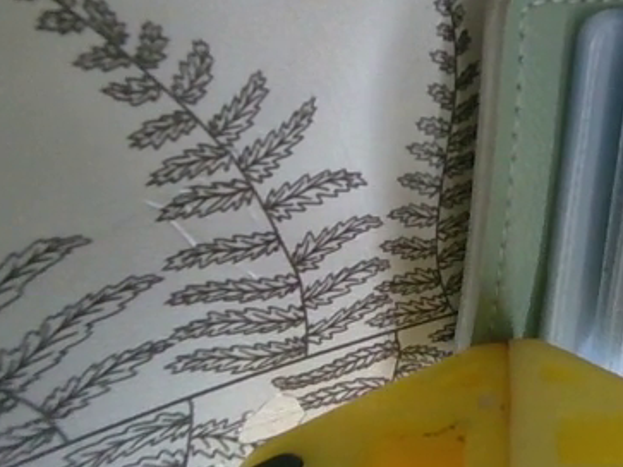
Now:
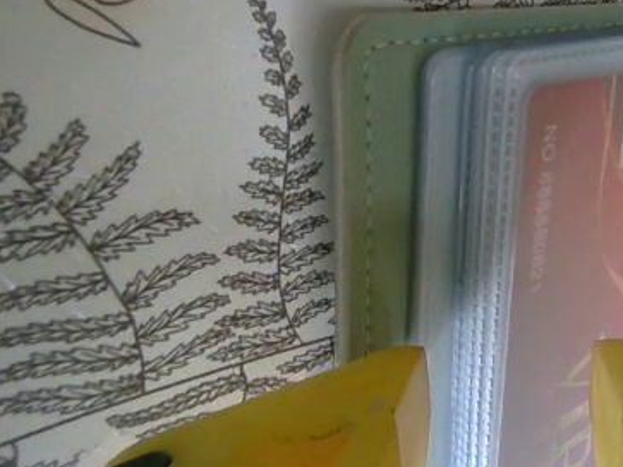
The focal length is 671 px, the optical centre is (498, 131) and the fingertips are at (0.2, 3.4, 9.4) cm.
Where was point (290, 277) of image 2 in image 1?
[447, 243]
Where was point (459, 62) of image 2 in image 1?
[617, 27]
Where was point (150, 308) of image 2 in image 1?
[316, 270]
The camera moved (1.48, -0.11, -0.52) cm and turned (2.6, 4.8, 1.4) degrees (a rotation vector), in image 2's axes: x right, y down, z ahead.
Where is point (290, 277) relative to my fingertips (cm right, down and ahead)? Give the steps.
Match in image 1: (447, 243)
Lens distortion: small
Without the rotation = (447, 243) rotated by (-2.6, -4.8, -1.4) degrees = (392, 278)
Shift in x = 392 - 290 = 102 px
Pixels from centre = 392 - 498 = -106 px
Depth = (focal length · move right - pixels from centre · move ahead) / shift = (671 · 1.48 - (-106) · (-0.52)) / 102 = (993.08 - 55.12) / 102 = 937.96 / 102 = 9.2 cm
Right of the camera = (x - centre x) · depth / focal length = (290 - 498) · 9.2 / 671 = -2.9 cm
Down from the camera = (y - centre y) · depth / focal length = (277 - 131) · 9.2 / 671 = 2.0 cm
Offset = (right, down, depth) - fingertips = (-2.9, 2.0, 9.2) - (0.2, 3.4, 9.4) = (-3.1, -1.4, -0.2) cm
Between the fingers? maybe
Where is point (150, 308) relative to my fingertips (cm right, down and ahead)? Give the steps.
Match in image 1: (316, 270)
Lens distortion: small
Without the rotation = (316, 270) rotated by (-2.6, -4.8, -1.4) degrees = (256, 312)
Shift in x = 256 - 150 = 106 px
Pixels from centre = 256 - 498 = -242 px
Depth = (focal length · move right - pixels from centre · move ahead) / shift = (671 · 1.48 - (-242) · (-0.52)) / 106 = (993.08 - 125.84) / 106 = 867.24 / 106 = 8.2 cm
Right of the camera = (x - centre x) · depth / focal length = (150 - 498) · 8.2 / 671 = -4.3 cm
Down from the camera = (y - centre y) · depth / focal length = (308 - 131) · 8.2 / 671 = 2.2 cm
Offset = (right, down, depth) - fingertips = (-4.3, 2.2, 8.2) - (0.2, 3.4, 9.4) = (-4.5, -1.2, -1.2) cm
Between the fingers? maybe
